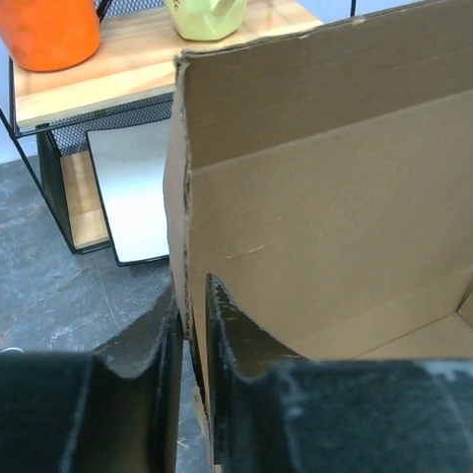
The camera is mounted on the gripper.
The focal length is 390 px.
Projected onto the approach axis, the distance from the fingertips to the box @ (337, 182) comes to 2.0 inches.
The side of the gripper that the box @ (337, 182) is on is the right.
Depth-wise, along the approach, the mug @ (201, 20) lies in front of the fingers by 10.8 inches.
